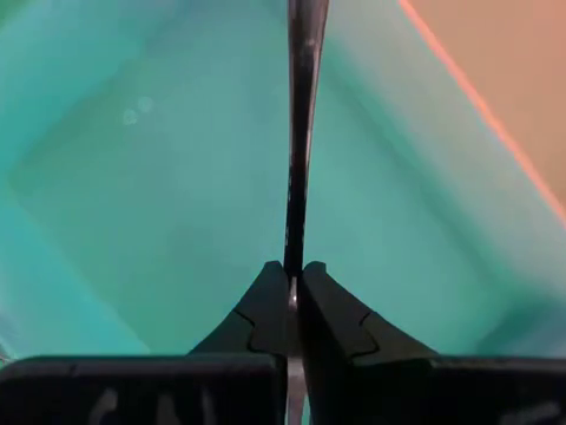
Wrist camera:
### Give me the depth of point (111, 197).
Approx. 191 mm.

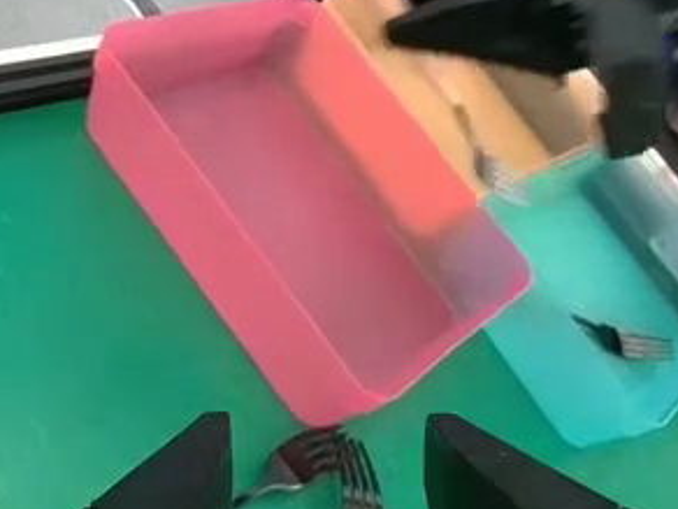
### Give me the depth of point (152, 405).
Approx. 376 mm.

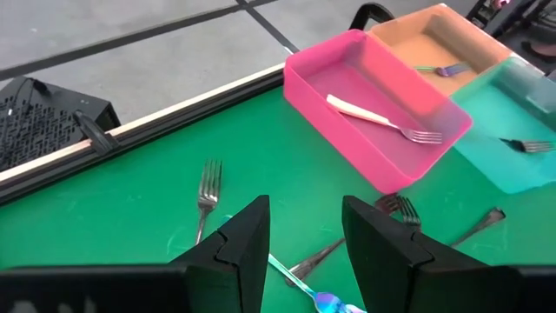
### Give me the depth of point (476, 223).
Approx. 411 mm.

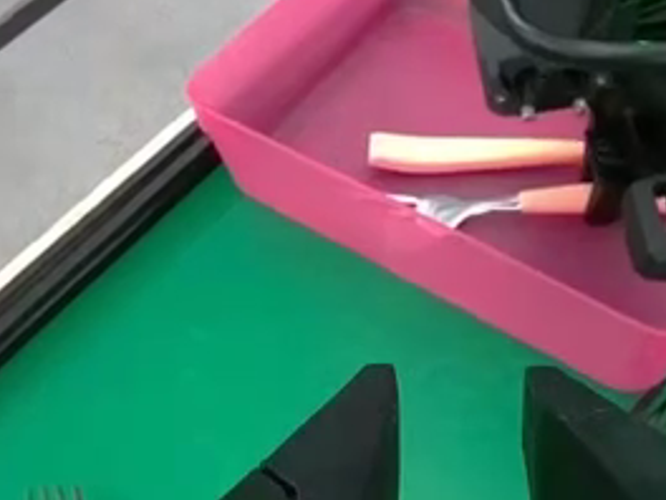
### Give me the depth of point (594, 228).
Approx. 394 mm.

